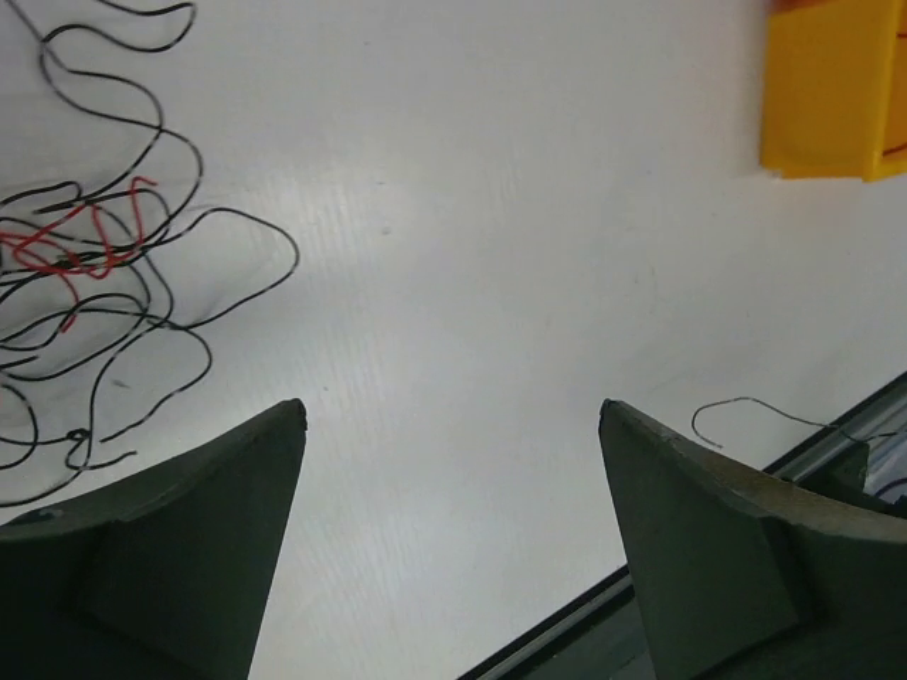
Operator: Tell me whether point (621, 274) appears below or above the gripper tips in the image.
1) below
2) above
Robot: 2
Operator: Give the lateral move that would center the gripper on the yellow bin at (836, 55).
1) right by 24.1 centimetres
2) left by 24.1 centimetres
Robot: 1
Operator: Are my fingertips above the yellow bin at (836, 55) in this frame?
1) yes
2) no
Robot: 2
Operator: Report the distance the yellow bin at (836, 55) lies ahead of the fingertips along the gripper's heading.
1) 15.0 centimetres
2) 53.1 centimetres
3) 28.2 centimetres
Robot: 3
